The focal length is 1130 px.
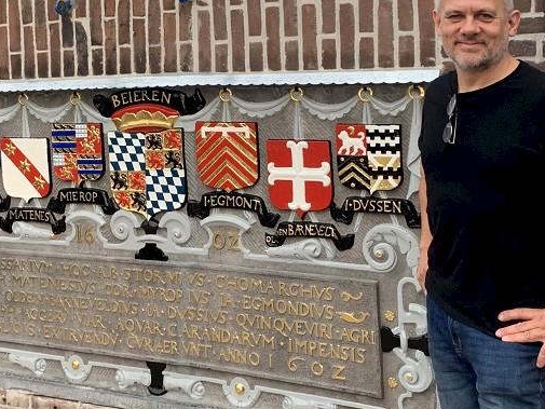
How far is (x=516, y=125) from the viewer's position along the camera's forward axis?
326 cm

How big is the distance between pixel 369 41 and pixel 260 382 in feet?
5.13

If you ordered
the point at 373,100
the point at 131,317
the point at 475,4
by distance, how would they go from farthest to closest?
the point at 131,317, the point at 373,100, the point at 475,4

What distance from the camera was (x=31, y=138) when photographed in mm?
5625

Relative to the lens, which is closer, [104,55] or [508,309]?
[508,309]

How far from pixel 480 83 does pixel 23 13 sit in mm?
2936

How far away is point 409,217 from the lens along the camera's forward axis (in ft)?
14.7

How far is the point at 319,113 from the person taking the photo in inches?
184

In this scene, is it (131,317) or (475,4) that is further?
(131,317)

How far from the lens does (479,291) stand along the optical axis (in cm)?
339

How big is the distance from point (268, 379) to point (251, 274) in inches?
18.3

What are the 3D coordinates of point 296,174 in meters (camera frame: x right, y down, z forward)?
(0.10, -0.13, 4.76)

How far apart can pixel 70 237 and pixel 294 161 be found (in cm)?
139

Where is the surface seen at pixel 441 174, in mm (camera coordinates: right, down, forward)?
(511, -91, 3440)

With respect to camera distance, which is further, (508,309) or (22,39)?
(22,39)

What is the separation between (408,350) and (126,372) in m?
1.52

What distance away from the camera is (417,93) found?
444cm

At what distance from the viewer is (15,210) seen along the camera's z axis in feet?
18.8

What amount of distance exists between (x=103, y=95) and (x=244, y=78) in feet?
2.76

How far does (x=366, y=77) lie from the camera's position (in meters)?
4.50

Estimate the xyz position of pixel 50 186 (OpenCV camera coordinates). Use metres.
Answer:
(-1.10, -0.09, 5.58)

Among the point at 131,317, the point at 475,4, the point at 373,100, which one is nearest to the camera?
the point at 475,4

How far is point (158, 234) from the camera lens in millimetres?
5258
